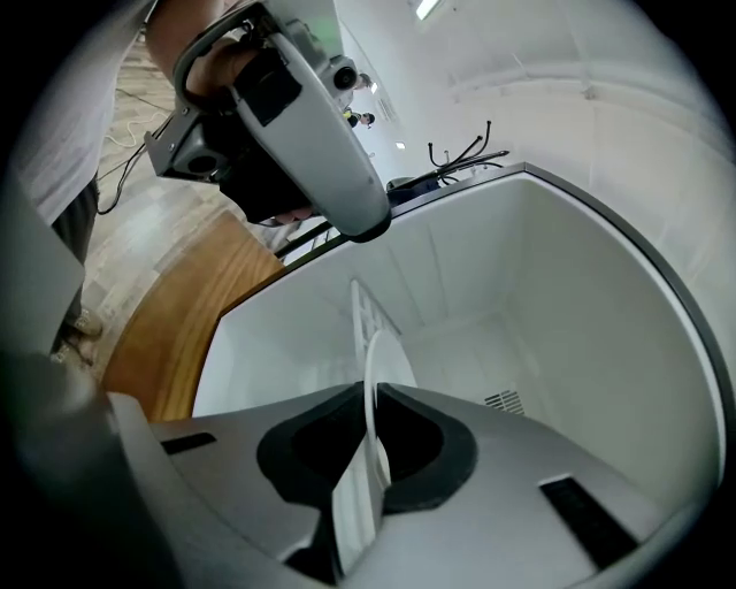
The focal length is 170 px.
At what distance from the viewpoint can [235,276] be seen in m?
0.32

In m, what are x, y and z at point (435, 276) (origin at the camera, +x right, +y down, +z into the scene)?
(0.076, -0.020, 0.192)

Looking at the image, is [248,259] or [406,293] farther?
[248,259]

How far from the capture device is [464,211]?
13.9cm

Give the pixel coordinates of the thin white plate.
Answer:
(385, 359)

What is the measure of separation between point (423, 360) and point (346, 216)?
0.27 meters

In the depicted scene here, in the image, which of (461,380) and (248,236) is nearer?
(461,380)

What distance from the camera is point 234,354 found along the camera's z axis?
220 millimetres

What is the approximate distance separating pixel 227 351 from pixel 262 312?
0.10 m

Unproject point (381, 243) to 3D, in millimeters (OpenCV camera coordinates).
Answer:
(11, -48, 159)

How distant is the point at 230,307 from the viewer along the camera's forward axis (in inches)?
8.82

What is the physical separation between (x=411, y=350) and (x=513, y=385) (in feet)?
0.56

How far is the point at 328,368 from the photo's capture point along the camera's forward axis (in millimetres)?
311

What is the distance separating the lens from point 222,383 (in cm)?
18.6

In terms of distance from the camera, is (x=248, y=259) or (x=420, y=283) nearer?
(x=420, y=283)

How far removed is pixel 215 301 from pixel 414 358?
1.224ft

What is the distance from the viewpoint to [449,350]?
0.26 meters

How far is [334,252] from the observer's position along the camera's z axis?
16.3cm

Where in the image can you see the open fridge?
(552, 299)
